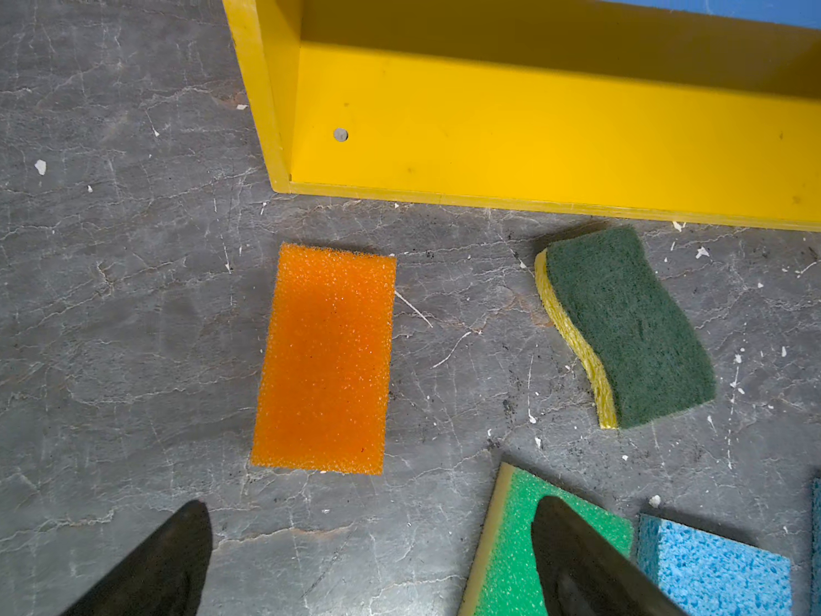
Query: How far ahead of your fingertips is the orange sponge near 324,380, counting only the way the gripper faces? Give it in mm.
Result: 100
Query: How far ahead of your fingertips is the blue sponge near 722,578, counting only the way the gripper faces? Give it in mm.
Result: 55
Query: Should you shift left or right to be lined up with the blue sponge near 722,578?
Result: right
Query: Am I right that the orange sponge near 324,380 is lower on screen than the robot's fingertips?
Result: no
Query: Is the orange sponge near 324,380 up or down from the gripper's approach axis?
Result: down
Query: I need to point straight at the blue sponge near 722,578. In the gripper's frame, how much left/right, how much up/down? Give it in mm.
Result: 185 to the right / 117 down
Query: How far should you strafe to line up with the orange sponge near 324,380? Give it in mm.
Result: 26 to the left
